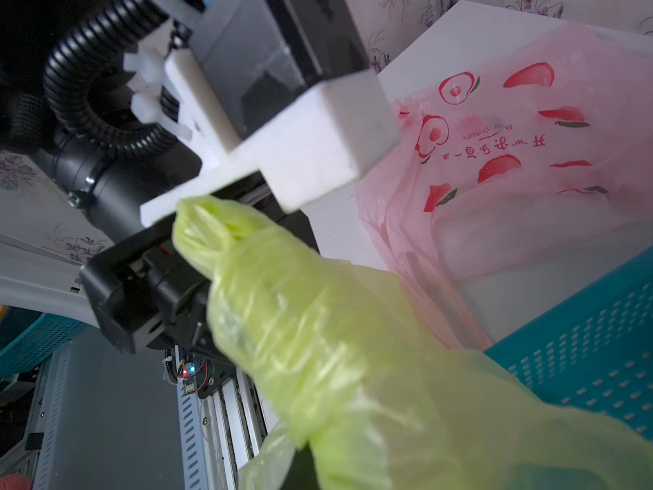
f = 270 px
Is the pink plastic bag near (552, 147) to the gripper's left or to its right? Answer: right
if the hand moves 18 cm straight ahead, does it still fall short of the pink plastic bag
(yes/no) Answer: yes
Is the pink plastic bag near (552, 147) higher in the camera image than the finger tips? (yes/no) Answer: yes
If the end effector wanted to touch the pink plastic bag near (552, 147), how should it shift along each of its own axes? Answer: 28.8 cm to the right; 3.3 cm up; 31.1 cm forward
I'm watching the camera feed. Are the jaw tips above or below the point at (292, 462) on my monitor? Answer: above
